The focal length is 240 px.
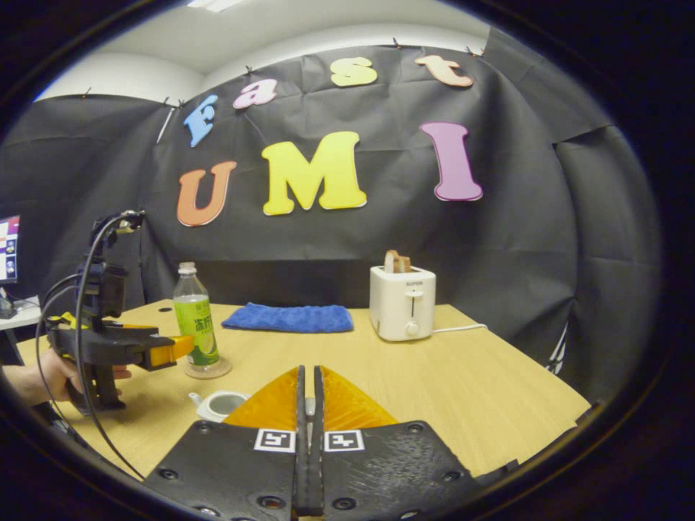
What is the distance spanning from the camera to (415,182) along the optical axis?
0.64 m

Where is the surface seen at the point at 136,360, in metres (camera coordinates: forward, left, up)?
(0.145, 0.222, -0.124)

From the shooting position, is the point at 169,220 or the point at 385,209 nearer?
the point at 385,209

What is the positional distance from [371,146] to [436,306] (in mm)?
631

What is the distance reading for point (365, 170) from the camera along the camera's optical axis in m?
0.69

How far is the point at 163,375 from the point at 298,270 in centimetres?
54.3

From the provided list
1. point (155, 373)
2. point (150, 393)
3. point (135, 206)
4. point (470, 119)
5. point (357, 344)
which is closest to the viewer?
point (150, 393)

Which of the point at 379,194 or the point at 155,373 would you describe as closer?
the point at 155,373

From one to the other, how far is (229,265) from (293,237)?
277 mm

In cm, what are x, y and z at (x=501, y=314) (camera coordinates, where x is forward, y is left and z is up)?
(61.2, -51.1, -18.9)

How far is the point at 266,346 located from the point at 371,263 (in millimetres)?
406

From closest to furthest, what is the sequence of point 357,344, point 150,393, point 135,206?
point 150,393
point 357,344
point 135,206

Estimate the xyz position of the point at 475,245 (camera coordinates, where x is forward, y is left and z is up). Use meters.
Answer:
(0.634, -0.397, 0.053)

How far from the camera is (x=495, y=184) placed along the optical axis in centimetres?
58.0

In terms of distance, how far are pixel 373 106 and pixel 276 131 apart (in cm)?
39.1

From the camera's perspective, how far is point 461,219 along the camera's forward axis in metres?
0.63

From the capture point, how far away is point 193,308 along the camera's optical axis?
0.30m

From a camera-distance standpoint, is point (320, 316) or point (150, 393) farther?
point (320, 316)

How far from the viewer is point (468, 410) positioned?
21.1 centimetres

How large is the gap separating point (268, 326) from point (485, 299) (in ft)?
2.15

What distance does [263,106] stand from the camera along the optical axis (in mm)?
757

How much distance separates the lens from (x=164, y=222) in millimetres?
809

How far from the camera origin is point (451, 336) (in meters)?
0.48
